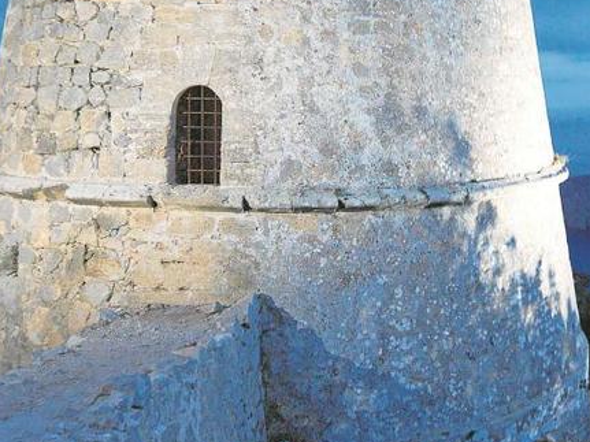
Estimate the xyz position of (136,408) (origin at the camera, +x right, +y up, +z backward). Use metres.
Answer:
(-1.00, -1.20, -5.09)

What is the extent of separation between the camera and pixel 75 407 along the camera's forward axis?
515 centimetres

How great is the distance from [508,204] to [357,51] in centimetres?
262

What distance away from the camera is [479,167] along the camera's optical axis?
821 centimetres

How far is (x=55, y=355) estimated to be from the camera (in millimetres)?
6692

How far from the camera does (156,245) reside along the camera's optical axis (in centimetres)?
777

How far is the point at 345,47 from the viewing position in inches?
298

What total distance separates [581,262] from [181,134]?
73.9 m

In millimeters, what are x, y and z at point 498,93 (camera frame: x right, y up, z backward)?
(2406, 1508, -8514)

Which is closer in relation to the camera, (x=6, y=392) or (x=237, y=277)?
(x=6, y=392)

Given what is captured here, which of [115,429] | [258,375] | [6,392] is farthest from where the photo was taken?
[258,375]

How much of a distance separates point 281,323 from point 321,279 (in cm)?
58

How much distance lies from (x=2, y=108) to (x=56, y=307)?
242 centimetres

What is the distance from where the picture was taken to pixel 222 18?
752 cm

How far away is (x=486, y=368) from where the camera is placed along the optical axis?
8.12 meters

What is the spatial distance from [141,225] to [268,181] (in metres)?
1.35

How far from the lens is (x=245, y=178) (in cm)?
756

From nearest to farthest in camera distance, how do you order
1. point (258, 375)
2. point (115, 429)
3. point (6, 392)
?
point (115, 429) → point (6, 392) → point (258, 375)

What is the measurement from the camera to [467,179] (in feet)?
26.5

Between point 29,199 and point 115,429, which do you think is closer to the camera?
point 115,429

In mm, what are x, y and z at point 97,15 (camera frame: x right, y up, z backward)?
(-1970, 2093, -7884)

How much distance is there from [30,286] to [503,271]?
5.11 metres
